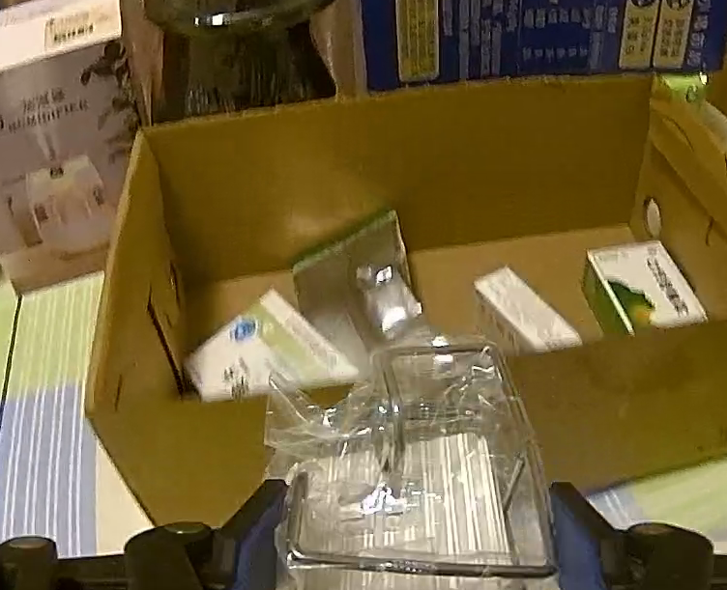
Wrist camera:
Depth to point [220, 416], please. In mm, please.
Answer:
~267mm
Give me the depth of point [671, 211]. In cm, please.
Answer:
~43.3cm
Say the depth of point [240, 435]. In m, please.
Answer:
~0.278m
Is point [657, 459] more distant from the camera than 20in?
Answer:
no
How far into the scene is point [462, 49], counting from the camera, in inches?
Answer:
~18.4in
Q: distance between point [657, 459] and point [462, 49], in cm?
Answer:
~29.2cm
